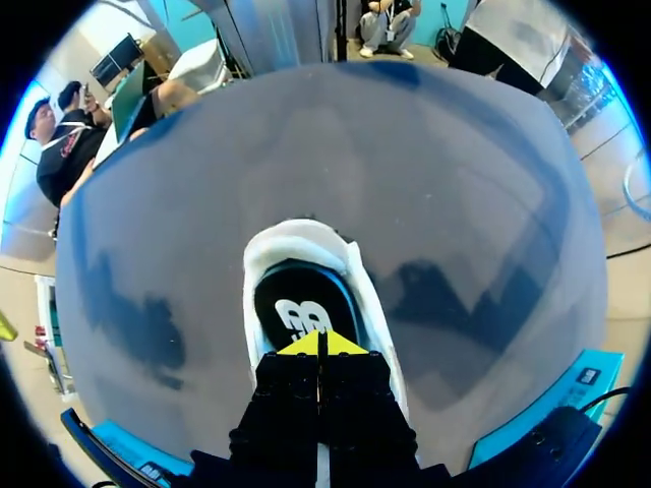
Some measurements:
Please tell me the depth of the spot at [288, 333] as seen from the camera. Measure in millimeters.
125 mm
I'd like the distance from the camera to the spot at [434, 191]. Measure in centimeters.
21.7 cm
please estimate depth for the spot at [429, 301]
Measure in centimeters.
19.8 cm
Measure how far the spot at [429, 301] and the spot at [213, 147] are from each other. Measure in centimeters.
33.1 cm
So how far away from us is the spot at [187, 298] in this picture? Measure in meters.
0.214 m
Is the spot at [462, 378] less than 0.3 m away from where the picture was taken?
yes
